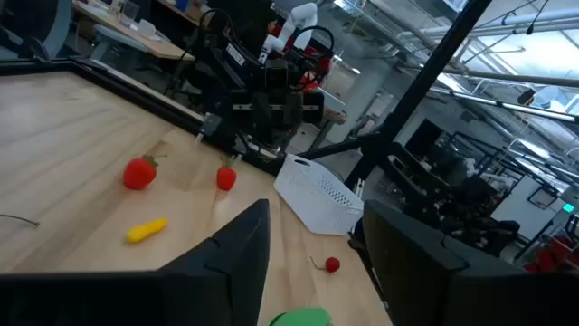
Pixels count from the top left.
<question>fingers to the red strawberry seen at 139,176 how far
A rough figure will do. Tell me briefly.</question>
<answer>About 373 mm from the red strawberry seen at 139,176.</answer>
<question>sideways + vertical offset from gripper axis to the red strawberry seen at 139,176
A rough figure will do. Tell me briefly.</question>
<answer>Go 224 mm left and 97 mm down.</answer>
